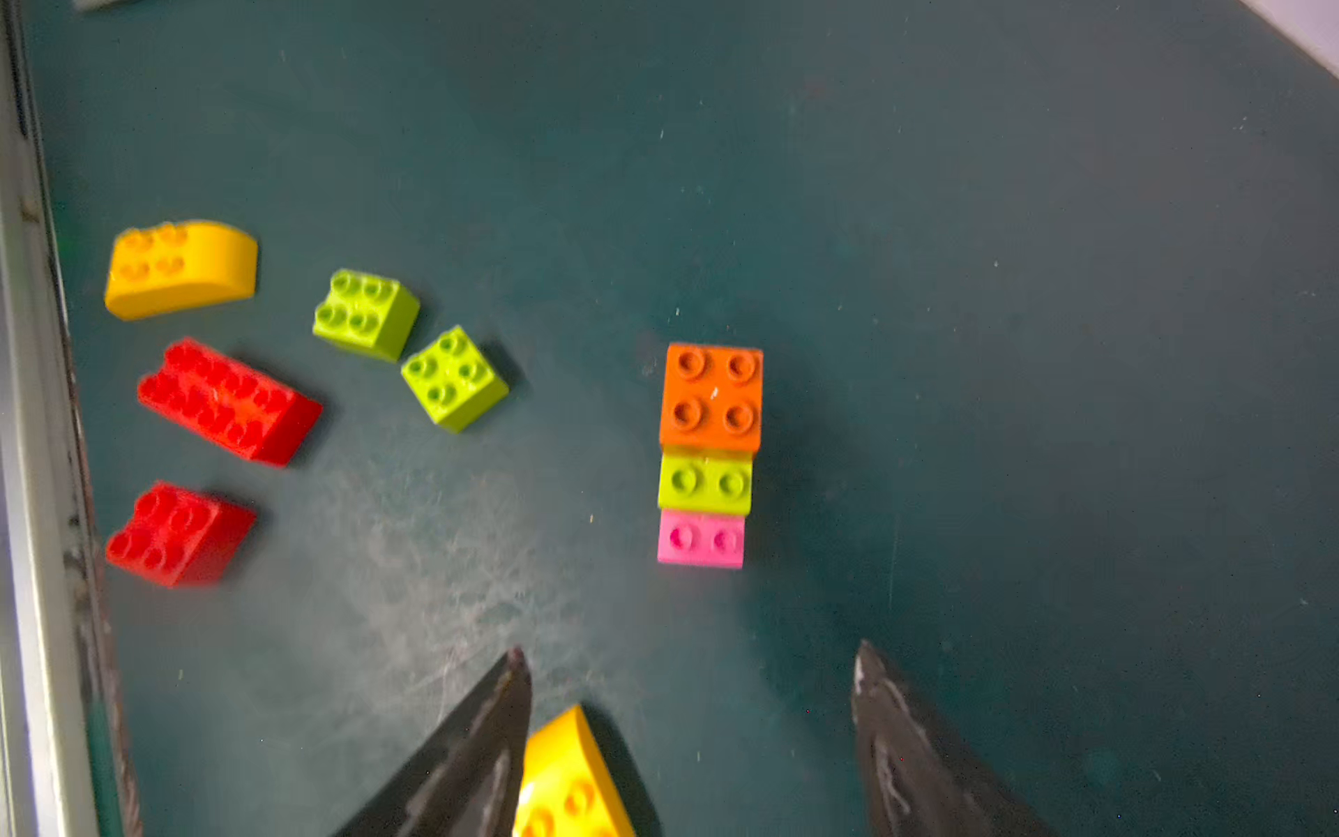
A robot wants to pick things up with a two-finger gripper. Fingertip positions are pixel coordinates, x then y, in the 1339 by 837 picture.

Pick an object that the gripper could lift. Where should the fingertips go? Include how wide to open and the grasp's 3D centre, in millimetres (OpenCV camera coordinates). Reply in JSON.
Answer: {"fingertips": [[340, 375], [402, 273]], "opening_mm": 59, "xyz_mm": [-158, -44, 245]}

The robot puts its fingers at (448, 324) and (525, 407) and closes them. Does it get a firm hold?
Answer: Yes

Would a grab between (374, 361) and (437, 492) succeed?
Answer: No

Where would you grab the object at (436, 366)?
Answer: [[413, 423], [506, 349]]

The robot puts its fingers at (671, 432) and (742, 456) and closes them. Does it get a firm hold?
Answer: No

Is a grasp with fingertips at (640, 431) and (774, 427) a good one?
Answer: Yes

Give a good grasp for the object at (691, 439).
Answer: [[633, 440], [776, 453]]

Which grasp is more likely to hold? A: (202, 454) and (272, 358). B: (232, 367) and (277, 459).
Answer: A

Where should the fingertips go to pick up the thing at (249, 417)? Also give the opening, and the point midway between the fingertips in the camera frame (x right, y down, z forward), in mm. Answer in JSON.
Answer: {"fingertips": [[203, 460], [278, 356]], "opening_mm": 55, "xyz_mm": [-214, -3, 232]}

